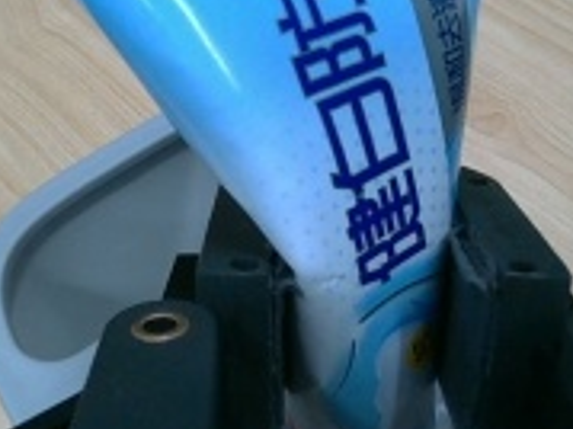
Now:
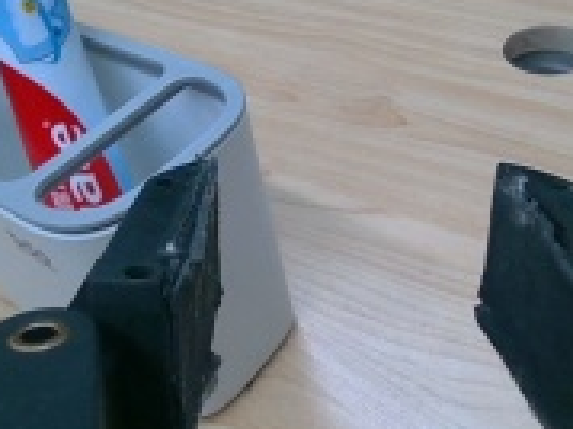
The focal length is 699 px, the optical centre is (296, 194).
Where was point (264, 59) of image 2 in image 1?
[557, 106]
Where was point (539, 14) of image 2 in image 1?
out of view
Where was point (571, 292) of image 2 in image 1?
on the gripper
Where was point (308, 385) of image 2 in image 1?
out of view
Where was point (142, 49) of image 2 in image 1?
out of view
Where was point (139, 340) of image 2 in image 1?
on the gripper
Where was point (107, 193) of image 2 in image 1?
out of view
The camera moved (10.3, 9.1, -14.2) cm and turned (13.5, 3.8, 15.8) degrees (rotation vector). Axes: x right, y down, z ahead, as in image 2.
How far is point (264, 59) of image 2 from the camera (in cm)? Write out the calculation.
Match in image 1: (557, 106)
Lens distortion: small
Corrected for the turn = (557, 106) rotated by (-13.5, -3.8, -15.8) degrees = (493, 210)
Parallax in x = 493 - 264 = 229 px
Pixels from centre = 493 - 296 = 197 px
Depth = (focal length * move right - pixels from centre * move ahead) / parallax = (699 * 10.3 - 197 * (-14.2)) / 229 = (7199.7 - (-2797.4)) / 229 = 9997.1 / 229 = 43.7 cm
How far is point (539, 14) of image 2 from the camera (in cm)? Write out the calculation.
Match in image 1: out of view, so can't triangulate
Estimated depth ≈ 42.0 cm
